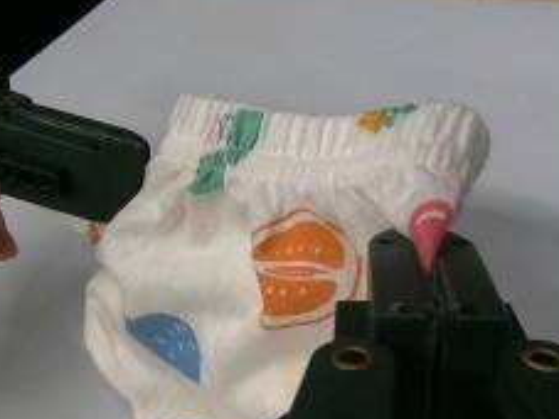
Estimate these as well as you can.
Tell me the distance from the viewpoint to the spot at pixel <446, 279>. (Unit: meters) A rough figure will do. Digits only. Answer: 0.08
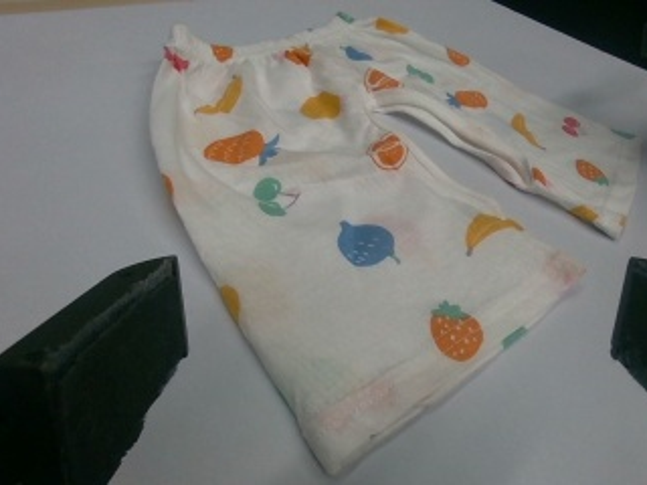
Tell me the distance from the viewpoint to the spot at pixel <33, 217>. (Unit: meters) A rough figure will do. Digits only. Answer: 0.19
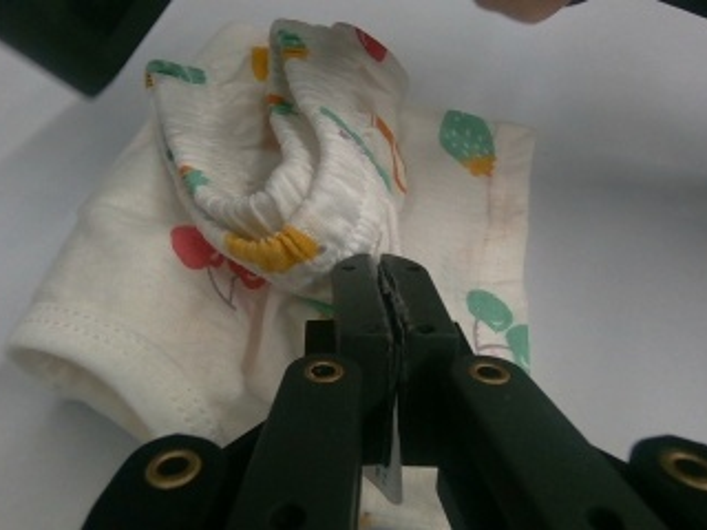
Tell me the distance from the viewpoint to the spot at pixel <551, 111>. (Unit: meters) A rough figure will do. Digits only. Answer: 0.23
